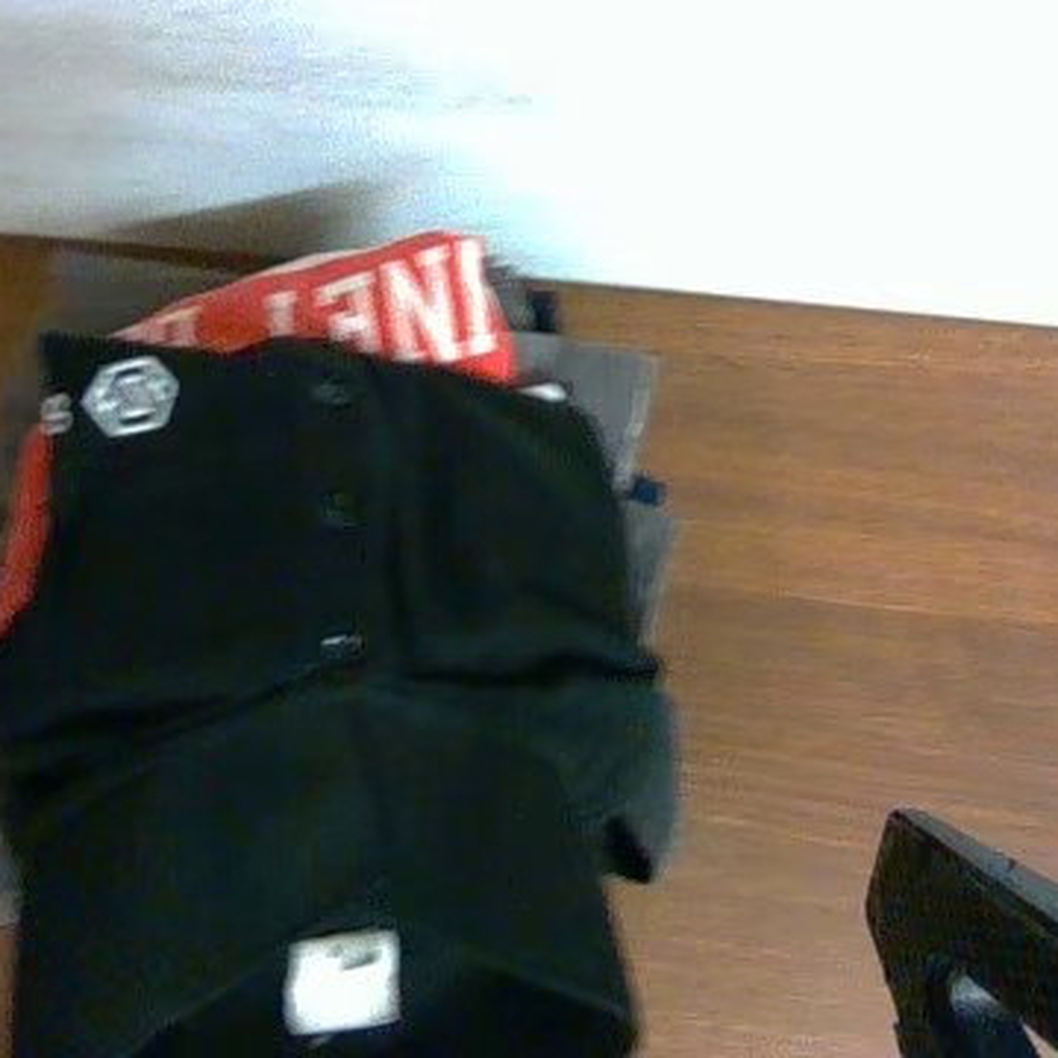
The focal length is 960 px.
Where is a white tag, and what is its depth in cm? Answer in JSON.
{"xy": [345, 968], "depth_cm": 27.4}
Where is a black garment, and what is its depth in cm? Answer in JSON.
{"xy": [333, 709], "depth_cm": 26.2}
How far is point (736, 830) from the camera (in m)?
0.399
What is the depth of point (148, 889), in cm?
23.8
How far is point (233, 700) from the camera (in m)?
0.259
